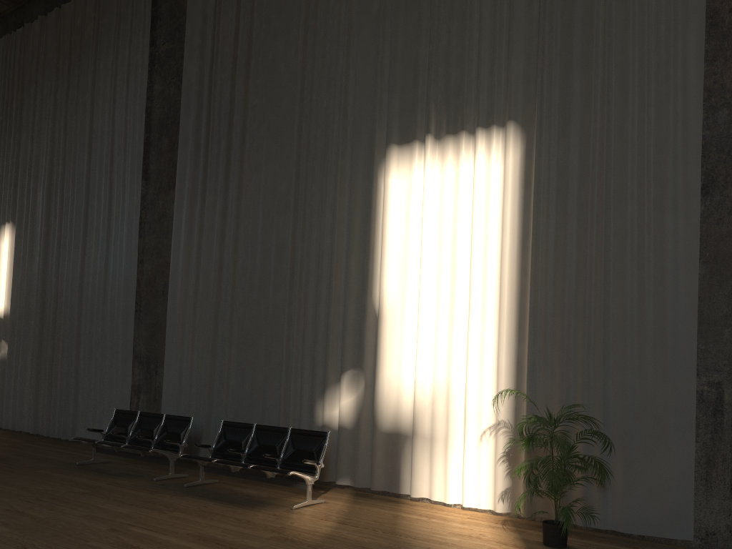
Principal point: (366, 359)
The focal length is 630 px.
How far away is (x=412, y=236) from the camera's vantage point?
7.73 m

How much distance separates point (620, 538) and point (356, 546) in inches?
108

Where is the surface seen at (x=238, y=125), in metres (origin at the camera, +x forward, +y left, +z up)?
(9.53, 1.94, 3.55)

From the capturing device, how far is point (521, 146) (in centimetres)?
704

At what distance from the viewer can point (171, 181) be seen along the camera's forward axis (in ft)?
35.0

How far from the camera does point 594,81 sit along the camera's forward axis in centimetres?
657

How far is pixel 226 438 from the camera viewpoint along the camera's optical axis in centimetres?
826

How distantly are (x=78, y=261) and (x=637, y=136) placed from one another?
989cm

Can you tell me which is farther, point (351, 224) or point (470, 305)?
point (351, 224)

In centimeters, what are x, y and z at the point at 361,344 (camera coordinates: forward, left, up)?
(805, 6, 20)

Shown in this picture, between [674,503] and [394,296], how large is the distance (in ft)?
12.6

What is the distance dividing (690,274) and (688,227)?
452mm

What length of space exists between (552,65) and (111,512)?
6.64m

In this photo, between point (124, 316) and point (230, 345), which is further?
point (124, 316)

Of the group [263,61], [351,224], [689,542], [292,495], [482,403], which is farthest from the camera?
[263,61]

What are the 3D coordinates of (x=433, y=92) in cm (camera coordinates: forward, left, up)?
(762, -82, 324)

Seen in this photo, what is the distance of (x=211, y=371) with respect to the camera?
9612 mm

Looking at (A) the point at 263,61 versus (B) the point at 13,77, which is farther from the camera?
(B) the point at 13,77

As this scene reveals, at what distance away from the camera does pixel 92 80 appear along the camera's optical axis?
38.7 feet

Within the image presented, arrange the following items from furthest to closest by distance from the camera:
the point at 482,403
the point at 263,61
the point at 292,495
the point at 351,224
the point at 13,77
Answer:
the point at 13,77, the point at 263,61, the point at 351,224, the point at 292,495, the point at 482,403

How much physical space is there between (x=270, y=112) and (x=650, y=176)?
545cm

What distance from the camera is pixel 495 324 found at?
7111 mm

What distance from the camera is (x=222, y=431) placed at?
27.4 ft
